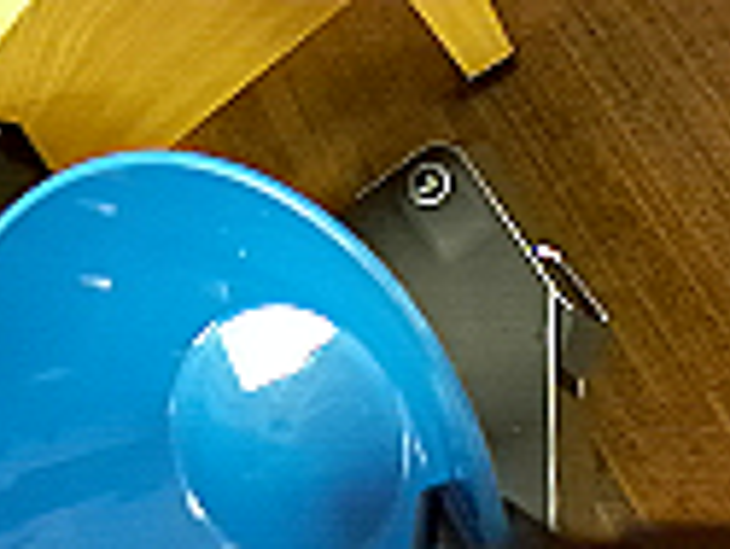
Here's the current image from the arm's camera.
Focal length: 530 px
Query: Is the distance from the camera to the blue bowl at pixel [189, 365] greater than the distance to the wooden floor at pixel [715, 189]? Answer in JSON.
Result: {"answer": false}
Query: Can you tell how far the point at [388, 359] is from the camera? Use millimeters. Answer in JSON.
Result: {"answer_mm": 163}
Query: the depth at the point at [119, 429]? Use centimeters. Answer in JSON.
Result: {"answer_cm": 19.9}
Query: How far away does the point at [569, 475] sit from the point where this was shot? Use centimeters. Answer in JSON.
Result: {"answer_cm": 61.3}
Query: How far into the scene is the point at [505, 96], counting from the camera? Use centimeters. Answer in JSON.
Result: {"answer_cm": 87.7}
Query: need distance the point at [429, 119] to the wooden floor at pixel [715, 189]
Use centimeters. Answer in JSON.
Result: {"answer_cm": 46.8}
